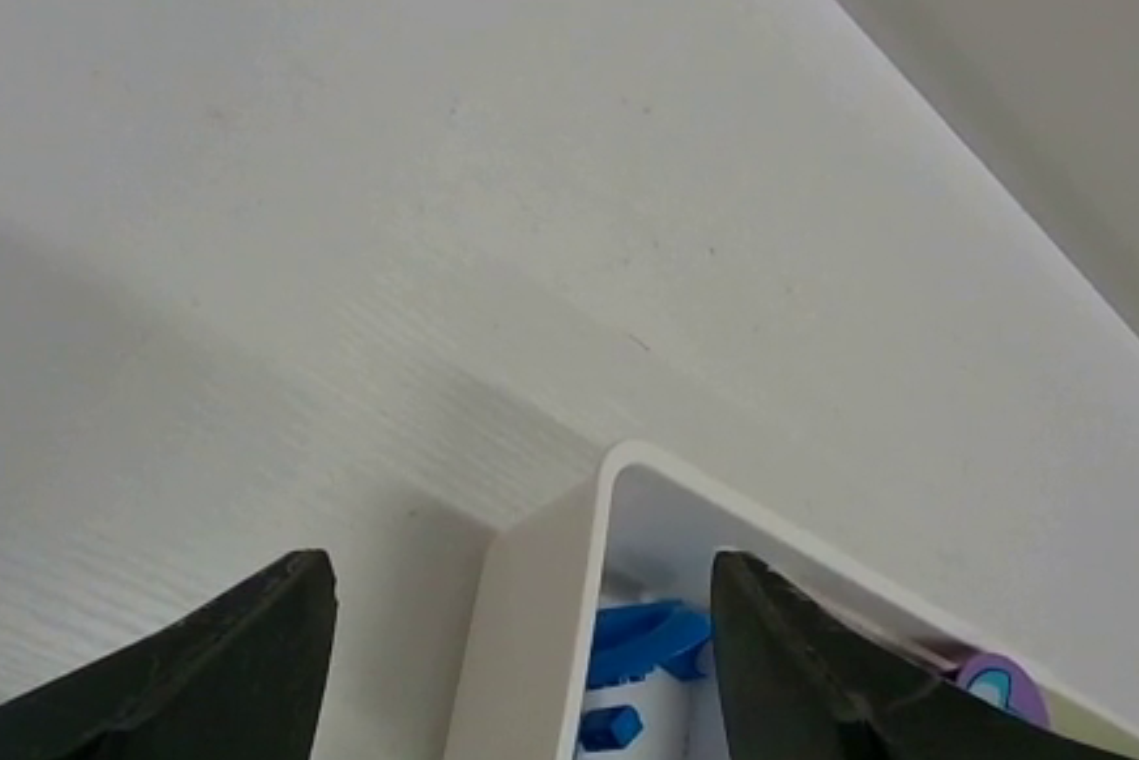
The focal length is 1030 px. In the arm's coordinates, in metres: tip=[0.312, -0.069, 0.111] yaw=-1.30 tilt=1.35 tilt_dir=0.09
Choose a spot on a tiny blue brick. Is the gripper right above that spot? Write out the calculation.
Tiny blue brick: pixel (607, 727)
Going straight down, the gripper lands at: (241, 686)
Gap right in the picture ≈ 0.094 m
Gap up in the picture ≈ -0.003 m
Picture right, in the arm's axes = (cos(yaw), sin(yaw)) = (cos(-1.30), sin(-1.30)) = (0.267, -0.964)
Picture up, in the arm's axes = (-sin(yaw), cos(yaw)) = (0.964, 0.267)
Move = gap right × picture right + gap up × picture up = 0.094 × (0.267, -0.964) + (-0.003) × (0.964, 0.267) = (0.022, -0.091) m
Goal = tip + move = (0.312, -0.069) + (0.022, -0.091) = (0.334, -0.160) m
Length of the move = √(0.022² + (-0.091)²) = 0.094 m
Lined up (within 0.02 m)? 0.094 ≥ 0.02, so no
